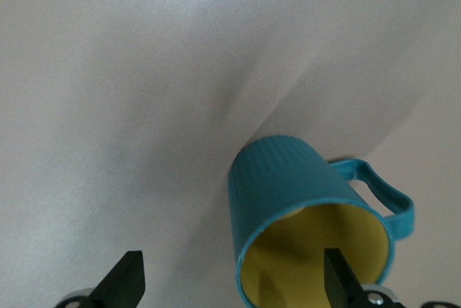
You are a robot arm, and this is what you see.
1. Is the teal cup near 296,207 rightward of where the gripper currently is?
yes
